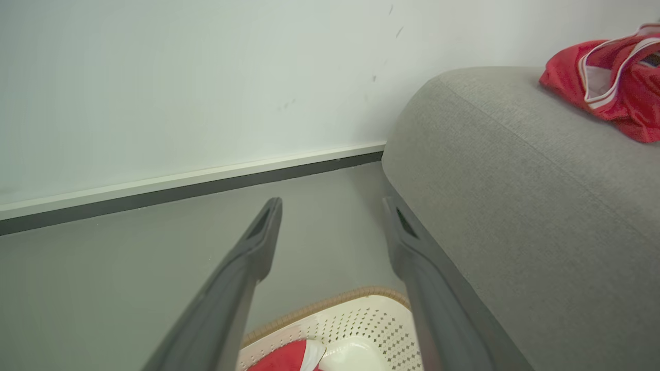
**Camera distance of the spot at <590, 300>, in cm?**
26.4 cm.

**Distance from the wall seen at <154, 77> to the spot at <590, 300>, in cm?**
64.3 cm.

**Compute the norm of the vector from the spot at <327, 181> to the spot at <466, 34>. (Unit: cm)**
46.1 cm.

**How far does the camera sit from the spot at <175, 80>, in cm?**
38.4 cm.

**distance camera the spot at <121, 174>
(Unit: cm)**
45.8 cm.

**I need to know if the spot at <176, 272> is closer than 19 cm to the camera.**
Nope.

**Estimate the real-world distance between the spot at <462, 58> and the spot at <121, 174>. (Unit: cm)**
78.0 cm.

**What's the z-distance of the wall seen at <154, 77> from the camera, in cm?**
36.9 cm.

